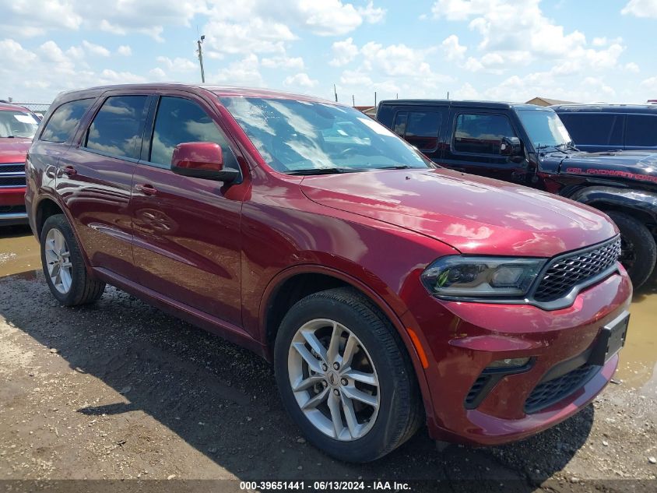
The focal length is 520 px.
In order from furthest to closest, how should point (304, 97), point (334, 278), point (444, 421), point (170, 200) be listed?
point (304, 97)
point (170, 200)
point (334, 278)
point (444, 421)

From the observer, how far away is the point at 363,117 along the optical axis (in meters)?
4.03

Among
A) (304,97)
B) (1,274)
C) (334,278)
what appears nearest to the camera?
(334,278)

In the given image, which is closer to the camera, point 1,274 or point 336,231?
point 336,231

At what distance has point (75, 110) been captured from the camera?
14.6ft

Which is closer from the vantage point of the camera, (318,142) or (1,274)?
(318,142)

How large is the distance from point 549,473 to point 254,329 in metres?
1.64

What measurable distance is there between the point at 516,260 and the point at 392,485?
46.4 inches

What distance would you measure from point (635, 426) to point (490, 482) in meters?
1.10

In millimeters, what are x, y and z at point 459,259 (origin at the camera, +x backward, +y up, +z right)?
(-2095, -53, 528)

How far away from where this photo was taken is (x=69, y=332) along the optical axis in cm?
406

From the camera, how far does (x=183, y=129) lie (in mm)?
3348

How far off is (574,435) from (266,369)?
1870 millimetres

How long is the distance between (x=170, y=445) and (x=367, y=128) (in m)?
2.47

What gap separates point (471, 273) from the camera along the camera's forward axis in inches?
83.0

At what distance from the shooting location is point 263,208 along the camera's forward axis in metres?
2.72

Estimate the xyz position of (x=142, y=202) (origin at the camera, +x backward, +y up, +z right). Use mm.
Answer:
(-3417, 291, -1222)

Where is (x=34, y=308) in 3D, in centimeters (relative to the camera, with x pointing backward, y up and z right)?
(-458, -54, -258)

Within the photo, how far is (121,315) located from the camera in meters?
4.42

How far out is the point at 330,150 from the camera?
10.8ft

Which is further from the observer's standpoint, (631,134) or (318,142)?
(631,134)

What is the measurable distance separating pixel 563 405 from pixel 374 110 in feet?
120

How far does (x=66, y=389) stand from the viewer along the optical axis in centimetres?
321
